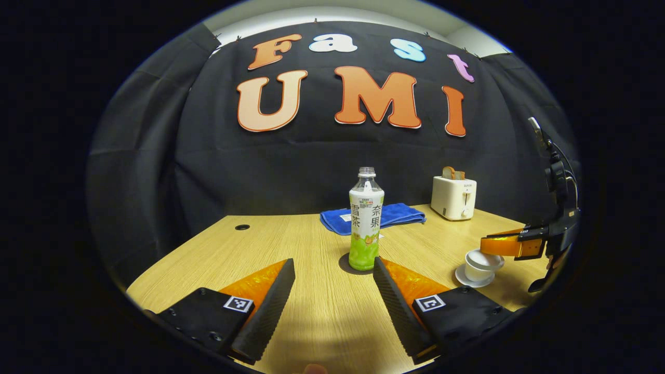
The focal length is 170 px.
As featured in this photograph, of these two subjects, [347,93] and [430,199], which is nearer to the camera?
[347,93]

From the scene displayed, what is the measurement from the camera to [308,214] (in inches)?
27.03

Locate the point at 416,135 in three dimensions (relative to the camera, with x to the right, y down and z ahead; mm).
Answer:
(366, -268, 621)

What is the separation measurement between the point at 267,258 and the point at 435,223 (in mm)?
559

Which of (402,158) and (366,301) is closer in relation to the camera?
(366,301)

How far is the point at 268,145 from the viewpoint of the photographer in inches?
23.70

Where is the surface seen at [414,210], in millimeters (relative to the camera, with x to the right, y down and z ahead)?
(315, 89, 578)

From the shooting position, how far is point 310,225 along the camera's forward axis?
22.38 inches

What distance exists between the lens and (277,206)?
673mm

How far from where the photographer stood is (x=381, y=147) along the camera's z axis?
62.8 cm

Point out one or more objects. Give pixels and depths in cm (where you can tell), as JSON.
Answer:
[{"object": "dark round coaster", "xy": [345, 263], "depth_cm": 33.1}, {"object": "white teacup", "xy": [477, 270]}, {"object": "uncapped water bottle", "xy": [367, 223]}]

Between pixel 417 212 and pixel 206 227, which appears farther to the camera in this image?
pixel 206 227

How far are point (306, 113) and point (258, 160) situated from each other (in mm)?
287

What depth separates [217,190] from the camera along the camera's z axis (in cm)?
61.8

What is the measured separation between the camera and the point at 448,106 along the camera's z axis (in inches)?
22.51

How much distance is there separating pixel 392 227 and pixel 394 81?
0.677 meters

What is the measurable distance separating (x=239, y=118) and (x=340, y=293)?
75.3 cm

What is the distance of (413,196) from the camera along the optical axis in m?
0.703
